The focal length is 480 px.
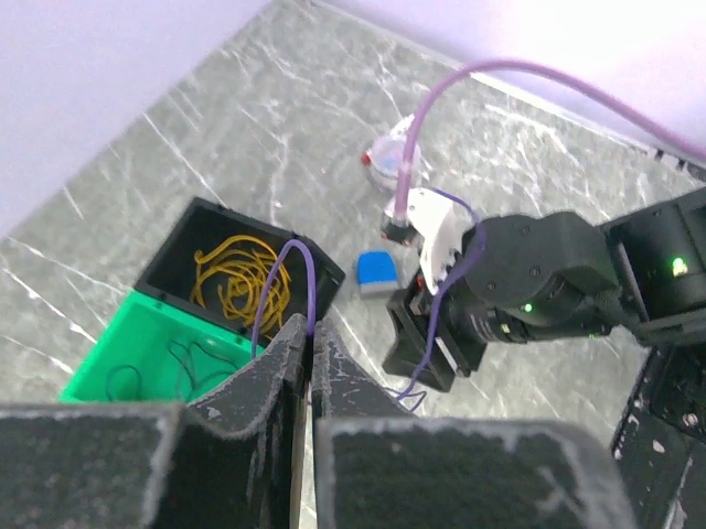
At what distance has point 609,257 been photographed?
282 millimetres

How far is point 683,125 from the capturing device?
653 mm

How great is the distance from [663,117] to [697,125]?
0.041 metres

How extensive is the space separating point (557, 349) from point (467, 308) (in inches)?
8.91

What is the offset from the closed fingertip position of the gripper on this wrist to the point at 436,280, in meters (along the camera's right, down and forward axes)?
(0.073, -0.007, 0.205)

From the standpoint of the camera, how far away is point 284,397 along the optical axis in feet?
0.275

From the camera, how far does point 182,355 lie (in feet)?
1.669

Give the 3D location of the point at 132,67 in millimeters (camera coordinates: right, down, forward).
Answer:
(-290, -260, 614)

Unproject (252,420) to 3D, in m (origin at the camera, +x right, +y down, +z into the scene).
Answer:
(-0.015, 0.023, 0.070)

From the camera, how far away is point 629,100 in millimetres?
668

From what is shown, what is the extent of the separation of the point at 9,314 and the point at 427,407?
0.482 m

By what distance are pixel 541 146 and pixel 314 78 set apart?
1.096 feet

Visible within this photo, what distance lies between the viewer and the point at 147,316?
484 mm

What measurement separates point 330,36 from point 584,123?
0.398 metres

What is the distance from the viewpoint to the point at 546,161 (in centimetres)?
64.3

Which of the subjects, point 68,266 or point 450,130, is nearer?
point 68,266

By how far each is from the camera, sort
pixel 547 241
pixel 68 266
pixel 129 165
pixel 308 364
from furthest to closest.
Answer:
pixel 129 165 → pixel 68 266 → pixel 547 241 → pixel 308 364

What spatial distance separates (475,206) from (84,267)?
19.14 inches

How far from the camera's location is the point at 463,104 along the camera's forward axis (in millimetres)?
685

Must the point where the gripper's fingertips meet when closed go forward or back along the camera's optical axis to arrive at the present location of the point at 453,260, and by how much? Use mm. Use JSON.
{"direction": "forward", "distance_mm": 210}

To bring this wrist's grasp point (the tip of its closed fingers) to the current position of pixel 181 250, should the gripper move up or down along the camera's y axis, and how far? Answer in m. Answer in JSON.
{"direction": "up", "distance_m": 0.033}

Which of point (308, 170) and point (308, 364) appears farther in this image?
point (308, 170)

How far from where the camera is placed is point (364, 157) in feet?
2.074

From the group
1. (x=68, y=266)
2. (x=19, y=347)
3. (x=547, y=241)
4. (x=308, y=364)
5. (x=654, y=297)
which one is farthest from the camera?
(x=68, y=266)

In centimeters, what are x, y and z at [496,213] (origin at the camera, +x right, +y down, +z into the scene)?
(18.0, -6.4, 60.5)

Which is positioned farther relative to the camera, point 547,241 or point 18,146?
point 18,146

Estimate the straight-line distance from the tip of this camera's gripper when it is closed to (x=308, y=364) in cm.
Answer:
4.2
